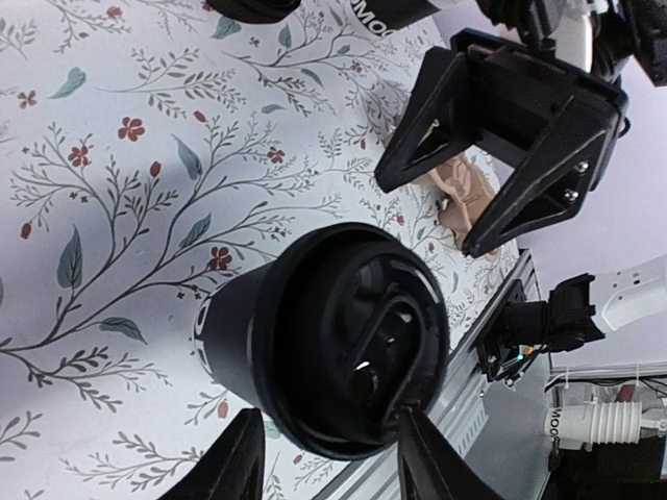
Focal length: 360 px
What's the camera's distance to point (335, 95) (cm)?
30.6 centimeters.

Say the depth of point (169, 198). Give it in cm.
Approximately 19.1 centimeters.

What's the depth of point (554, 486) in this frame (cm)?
Maybe 201.4 centimeters.

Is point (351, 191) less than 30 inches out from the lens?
Yes

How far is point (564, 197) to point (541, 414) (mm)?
Looks like 640 millimeters.

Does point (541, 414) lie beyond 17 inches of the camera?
Yes

